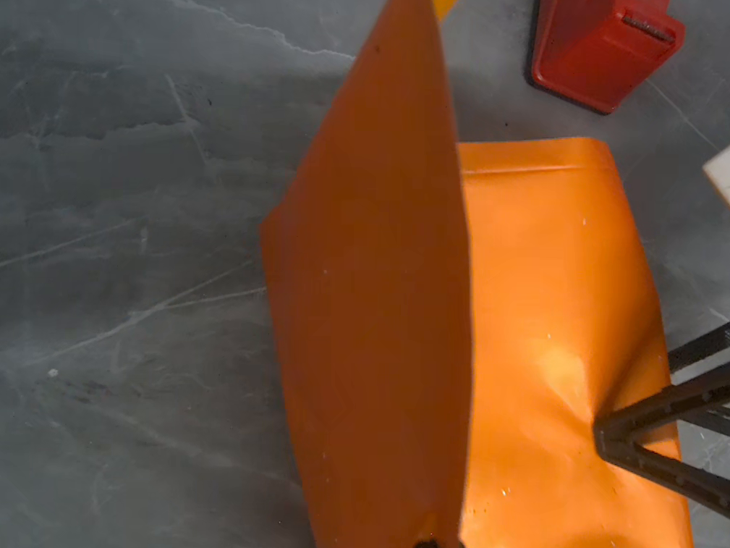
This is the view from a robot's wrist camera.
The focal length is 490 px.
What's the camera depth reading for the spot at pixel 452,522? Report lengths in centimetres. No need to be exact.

8 centimetres.

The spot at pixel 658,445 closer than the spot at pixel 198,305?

Yes.

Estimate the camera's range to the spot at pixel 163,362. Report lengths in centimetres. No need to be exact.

23 centimetres.

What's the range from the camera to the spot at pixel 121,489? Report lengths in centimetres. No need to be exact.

22 centimetres.

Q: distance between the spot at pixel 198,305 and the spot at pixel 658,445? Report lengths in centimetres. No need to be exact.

21 centimetres.

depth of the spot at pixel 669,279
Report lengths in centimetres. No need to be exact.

29 centimetres.

